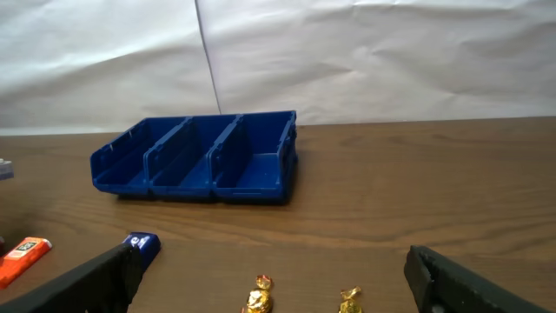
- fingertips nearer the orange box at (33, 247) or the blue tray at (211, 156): the blue tray
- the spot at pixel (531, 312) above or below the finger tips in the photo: below
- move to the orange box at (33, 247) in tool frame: left: 31.2 cm, then down: 19.5 cm, then forward: 18.3 cm
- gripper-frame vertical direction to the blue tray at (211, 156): down
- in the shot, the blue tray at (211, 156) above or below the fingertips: above
